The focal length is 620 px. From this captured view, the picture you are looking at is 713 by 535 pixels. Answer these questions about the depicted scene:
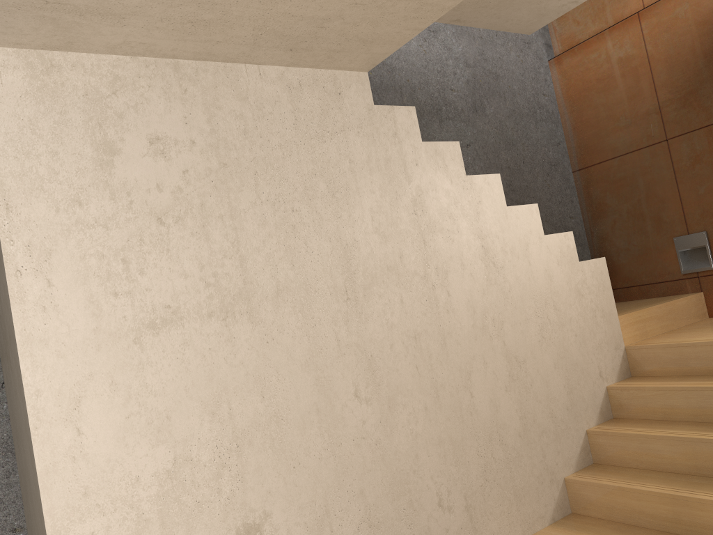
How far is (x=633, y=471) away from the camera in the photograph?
3089 millimetres

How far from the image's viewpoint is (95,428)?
2.03 m

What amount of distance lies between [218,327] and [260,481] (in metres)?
0.60

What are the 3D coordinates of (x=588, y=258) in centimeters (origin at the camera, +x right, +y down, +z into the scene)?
(184, -7, 488)

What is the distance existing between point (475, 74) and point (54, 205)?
3.30 meters

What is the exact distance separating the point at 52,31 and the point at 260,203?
0.92 meters

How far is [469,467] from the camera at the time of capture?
286 centimetres

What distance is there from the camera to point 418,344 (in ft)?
9.23

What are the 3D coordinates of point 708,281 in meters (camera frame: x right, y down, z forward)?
(2.38, 0.10, 4.18)

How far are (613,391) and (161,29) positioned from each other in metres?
2.92

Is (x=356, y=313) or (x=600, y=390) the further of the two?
(x=600, y=390)

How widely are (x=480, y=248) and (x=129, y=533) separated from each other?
201 centimetres

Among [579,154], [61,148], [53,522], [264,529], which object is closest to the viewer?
[53,522]

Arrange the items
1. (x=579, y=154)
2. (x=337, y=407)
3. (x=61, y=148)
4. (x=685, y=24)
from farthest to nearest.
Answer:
(x=579, y=154) > (x=685, y=24) > (x=337, y=407) > (x=61, y=148)

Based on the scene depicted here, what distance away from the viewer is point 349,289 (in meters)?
2.66

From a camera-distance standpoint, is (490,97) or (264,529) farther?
(490,97)

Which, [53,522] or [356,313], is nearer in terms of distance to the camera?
[53,522]

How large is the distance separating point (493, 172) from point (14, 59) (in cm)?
319

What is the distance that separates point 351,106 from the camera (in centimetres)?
282

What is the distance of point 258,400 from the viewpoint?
2354 mm

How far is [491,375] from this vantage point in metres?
3.03

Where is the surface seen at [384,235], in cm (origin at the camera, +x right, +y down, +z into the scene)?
(12, -15, 280)

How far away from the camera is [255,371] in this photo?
7.75 ft
